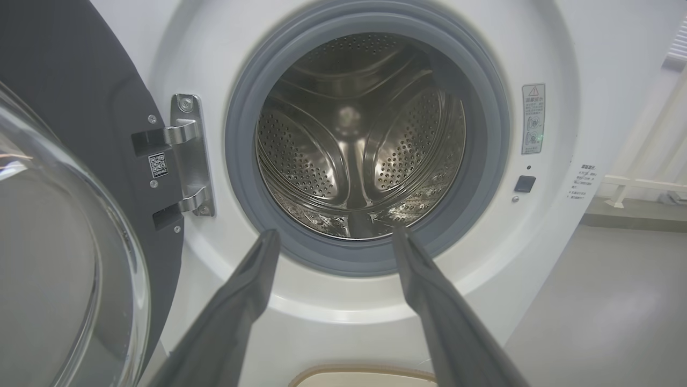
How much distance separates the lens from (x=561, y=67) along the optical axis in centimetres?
27.2

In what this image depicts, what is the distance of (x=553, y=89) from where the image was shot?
0.946 ft

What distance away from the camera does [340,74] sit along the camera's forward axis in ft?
1.881

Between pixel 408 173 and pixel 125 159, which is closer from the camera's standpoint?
pixel 125 159

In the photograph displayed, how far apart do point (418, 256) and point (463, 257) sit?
1.143ft

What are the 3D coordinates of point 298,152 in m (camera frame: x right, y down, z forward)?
(-0.113, -0.140, 0.664)

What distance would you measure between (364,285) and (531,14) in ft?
1.258

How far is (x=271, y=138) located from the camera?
0.643 m

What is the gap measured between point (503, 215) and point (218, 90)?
38.8 cm

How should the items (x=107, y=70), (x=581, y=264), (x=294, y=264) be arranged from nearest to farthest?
(x=107, y=70), (x=294, y=264), (x=581, y=264)

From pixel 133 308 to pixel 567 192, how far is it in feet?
1.507

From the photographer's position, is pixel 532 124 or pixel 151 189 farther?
pixel 532 124

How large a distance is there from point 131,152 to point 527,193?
443mm

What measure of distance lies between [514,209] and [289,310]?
35.7 centimetres

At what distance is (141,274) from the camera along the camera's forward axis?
0.157 metres

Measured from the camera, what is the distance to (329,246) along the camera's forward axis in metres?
0.409

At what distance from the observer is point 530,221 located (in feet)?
1.194

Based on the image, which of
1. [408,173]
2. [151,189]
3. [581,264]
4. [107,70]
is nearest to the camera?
[107,70]

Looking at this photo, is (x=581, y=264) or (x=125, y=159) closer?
(x=125, y=159)

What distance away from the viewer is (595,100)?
279mm

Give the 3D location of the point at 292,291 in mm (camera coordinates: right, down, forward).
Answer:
(-77, 126, 402)

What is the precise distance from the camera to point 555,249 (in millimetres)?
377

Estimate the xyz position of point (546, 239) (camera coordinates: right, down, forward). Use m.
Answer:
(0.286, 0.045, 0.366)
